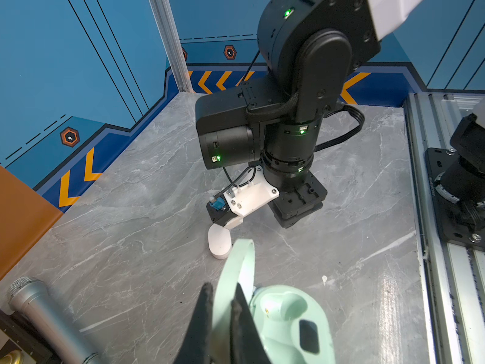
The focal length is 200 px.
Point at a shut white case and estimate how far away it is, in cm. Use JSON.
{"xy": [219, 241], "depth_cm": 35.7}
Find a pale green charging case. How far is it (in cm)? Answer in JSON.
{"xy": [290, 315], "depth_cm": 10.6}
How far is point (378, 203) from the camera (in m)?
0.374
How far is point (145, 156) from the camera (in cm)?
58.6
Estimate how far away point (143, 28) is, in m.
0.639
